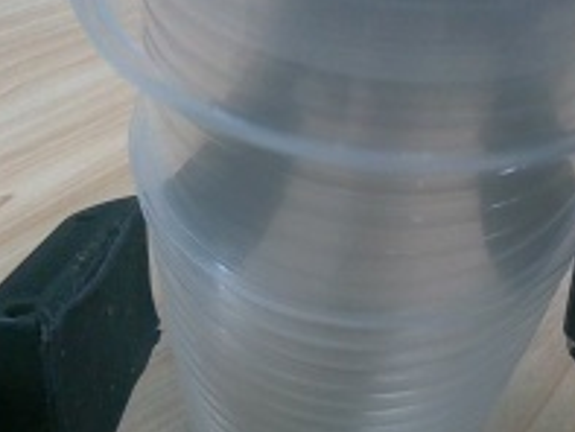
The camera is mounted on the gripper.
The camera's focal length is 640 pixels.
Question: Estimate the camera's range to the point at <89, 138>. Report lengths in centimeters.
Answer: 23.7 centimeters

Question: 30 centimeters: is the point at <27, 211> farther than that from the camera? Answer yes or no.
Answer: No

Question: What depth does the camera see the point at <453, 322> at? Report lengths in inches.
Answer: 2.8 inches

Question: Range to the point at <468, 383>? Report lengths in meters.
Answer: 0.086 meters

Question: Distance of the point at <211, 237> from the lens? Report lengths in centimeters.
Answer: 7.3 centimeters

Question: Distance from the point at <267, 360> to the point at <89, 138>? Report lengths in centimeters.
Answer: 17.9 centimeters

